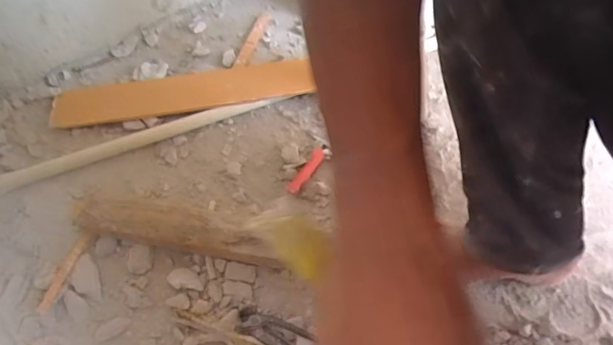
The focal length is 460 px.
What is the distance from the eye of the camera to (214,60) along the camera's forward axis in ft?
2.71

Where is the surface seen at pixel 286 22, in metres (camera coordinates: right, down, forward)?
(-0.039, -0.299, 0.906)

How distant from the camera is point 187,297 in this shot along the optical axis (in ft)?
1.81

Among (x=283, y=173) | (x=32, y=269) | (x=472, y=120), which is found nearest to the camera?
(x=472, y=120)

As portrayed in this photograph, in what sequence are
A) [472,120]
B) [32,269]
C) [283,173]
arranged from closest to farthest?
[472,120] < [32,269] < [283,173]

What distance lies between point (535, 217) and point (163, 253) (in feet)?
1.45

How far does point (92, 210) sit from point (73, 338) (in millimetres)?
152

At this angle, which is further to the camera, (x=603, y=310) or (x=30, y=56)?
(x=30, y=56)

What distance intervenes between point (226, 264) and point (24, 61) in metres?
0.47

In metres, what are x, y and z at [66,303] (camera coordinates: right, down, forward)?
(-0.282, 0.154, 0.536)

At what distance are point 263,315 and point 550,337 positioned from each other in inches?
13.62

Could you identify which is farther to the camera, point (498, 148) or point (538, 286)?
point (538, 286)

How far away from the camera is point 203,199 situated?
0.65m

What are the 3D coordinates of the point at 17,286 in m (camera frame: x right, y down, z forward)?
(-0.349, 0.137, 0.551)

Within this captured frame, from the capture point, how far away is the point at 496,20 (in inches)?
12.60

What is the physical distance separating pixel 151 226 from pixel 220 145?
188 millimetres

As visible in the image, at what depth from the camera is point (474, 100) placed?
421 millimetres

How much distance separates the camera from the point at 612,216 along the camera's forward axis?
659 millimetres

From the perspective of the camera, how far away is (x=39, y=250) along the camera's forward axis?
1.905 feet

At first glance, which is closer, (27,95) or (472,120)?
(472,120)

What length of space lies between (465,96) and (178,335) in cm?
40.9

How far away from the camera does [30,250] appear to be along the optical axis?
0.58 m

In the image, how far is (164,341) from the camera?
529 mm
